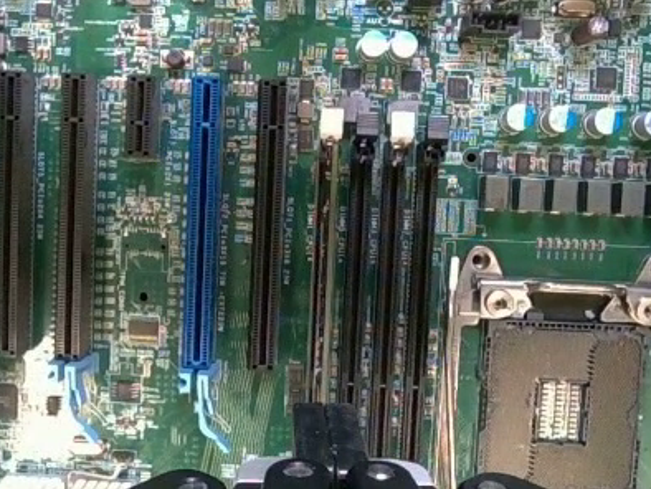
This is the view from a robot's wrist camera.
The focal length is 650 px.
**Question:** How far does the motherboard at <156, 265> lie from the point of view of this shot? Answer in centimeters. Leave out the unit.
**Answer:** 20.5

**Question:** please estimate depth for the spot at <402, 456>
Answer in centimeters. Leave out the unit.
**Answer:** 21.0

**Question:** Can you estimate how far the spot at <435, 93> is from the motherboard at <156, 265>? Answer in centimeters. Leave out the unit.
**Answer:** 10.3

**Question:** What's the spatial distance between the spot at <144, 360> and the spot at <7, 445>? Answer in centimeters. Leave out the unit.
**Answer:** 5.4

**Question:** Please tell me the depth of the spot at <152, 28> as seen from the camera. Answer in centimeters. Leave out the unit.
**Answer:** 20.1

**Question:** what is distance of the spot at <17, 455> to the camera
Answer in centimeters. Leave out the unit.
**Answer:** 20.7

